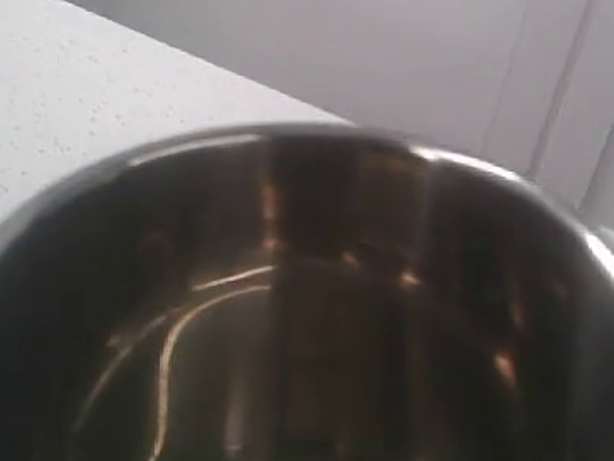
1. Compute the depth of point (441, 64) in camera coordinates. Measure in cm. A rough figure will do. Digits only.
95
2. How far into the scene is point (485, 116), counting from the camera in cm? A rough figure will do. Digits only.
95
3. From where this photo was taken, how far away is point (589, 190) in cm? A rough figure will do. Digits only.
93
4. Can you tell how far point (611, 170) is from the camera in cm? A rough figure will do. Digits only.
90
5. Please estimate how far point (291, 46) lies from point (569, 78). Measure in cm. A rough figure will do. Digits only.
35
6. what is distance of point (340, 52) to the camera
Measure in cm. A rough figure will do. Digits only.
101
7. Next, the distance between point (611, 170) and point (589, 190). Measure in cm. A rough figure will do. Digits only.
3
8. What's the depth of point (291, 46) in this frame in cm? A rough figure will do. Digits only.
104
